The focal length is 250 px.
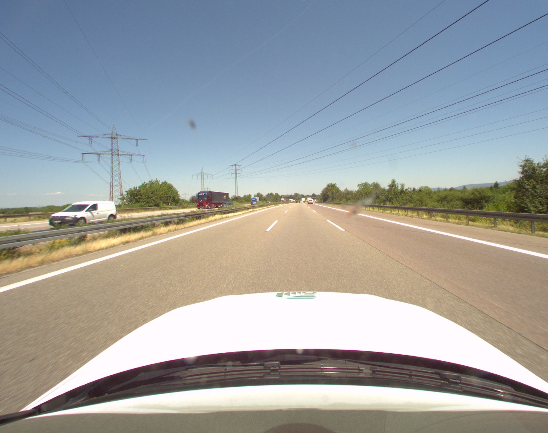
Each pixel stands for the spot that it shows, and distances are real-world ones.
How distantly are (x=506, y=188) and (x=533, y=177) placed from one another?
145cm

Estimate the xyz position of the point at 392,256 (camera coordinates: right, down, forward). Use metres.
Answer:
(3.09, 1.01, 6.36)

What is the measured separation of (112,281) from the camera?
5.25 metres

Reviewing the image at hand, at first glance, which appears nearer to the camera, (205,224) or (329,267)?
(329,267)

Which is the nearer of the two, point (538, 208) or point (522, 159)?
point (538, 208)

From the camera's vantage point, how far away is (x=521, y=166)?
1343 cm

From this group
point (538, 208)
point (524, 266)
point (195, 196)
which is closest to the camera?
point (524, 266)

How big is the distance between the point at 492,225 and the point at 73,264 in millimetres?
17794

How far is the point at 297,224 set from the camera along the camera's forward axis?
49.8ft

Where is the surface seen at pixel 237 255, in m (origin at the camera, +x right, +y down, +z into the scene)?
(-1.00, 1.05, 7.15)

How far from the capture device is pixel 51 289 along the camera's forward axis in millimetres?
4954

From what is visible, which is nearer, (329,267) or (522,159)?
(329,267)

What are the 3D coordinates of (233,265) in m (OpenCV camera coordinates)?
(-0.91, 1.12, 6.02)

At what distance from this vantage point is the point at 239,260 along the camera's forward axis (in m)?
6.61

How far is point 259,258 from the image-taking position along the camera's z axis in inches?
261

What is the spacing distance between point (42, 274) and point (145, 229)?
280 inches

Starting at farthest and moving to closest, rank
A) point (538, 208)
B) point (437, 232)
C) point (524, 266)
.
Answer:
point (538, 208) > point (437, 232) > point (524, 266)

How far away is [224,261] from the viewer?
6.44 m

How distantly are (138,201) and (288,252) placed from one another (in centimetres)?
5006

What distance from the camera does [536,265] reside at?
5095 millimetres

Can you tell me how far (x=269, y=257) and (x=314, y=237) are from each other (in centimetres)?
363

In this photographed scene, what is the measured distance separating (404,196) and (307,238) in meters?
28.6

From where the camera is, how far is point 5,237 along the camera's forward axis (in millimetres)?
7226
